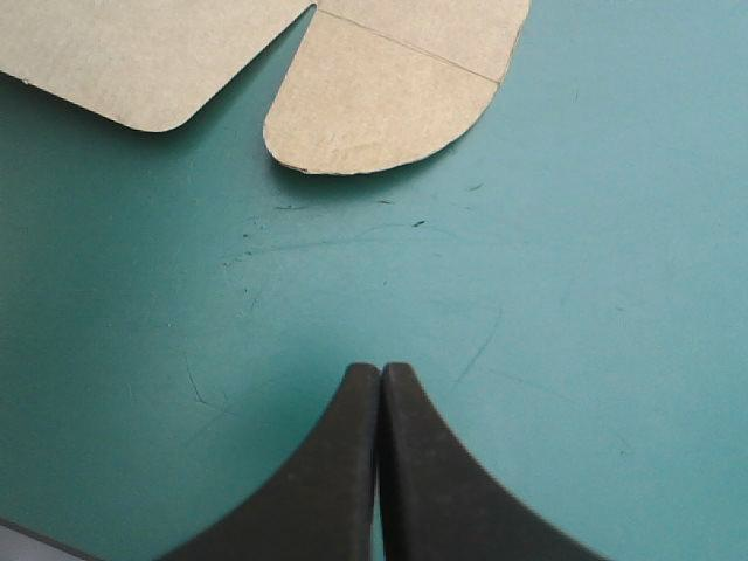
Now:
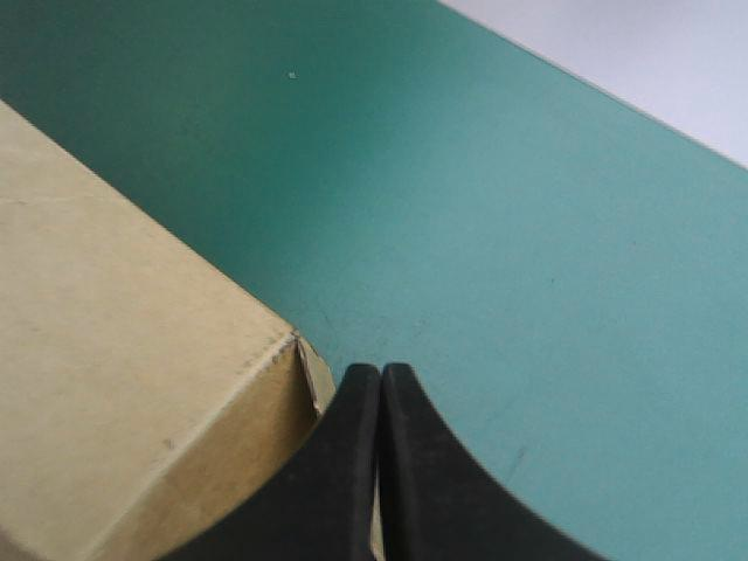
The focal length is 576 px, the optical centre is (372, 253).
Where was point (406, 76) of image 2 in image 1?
out of view
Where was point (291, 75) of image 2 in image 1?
out of view
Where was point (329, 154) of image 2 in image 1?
out of view
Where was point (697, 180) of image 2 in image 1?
out of view
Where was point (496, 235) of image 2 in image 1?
out of view
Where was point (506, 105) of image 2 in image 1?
out of view
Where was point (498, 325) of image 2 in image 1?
out of view
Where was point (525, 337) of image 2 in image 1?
out of view
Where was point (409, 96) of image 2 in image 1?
out of view
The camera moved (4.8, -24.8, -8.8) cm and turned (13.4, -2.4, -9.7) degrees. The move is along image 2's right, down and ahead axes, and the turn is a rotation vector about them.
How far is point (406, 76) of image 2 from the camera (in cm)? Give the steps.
In image 1: out of view, so can't triangulate
Depth: about 56.2 cm
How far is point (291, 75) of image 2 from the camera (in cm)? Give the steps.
In image 1: out of view, so can't triangulate
Depth: about 54.8 cm
